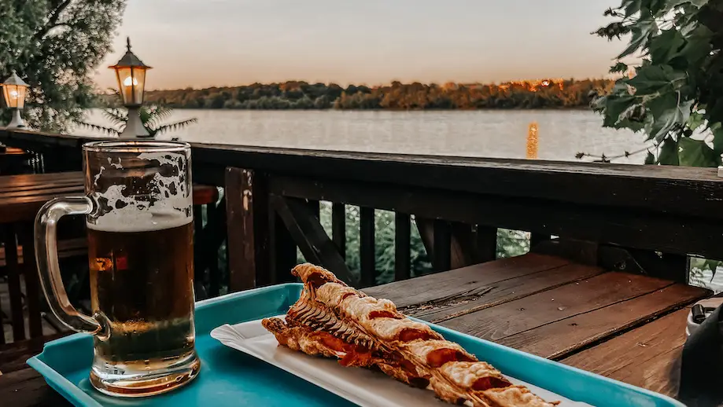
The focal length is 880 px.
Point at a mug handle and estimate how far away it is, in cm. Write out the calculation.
Location: (53, 265)
Edges: (52, 199), (71, 328)
Span in pixels = sqrt((71 - 52)^2 + (328 - 199)^2) = 130 px
Actual span ≈ 10.3 cm
Distance = focal length * actual span / span in pixels = 880 * 10.3 / 130 = 69.7 cm
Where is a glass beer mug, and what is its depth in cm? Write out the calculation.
Location: (130, 265)
Edges: (123, 141), (139, 395)
Span in pixels = sqrt((139 - 123)^2 + (395 - 141)^2) = 255 px
Actual span ≈ 20.3 cm
Distance = focal length * actual span / span in pixels = 880 * 20.3 / 255 = 70.1 cm
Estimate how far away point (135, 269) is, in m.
0.701
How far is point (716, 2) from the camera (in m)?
0.979
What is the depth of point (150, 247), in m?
0.705
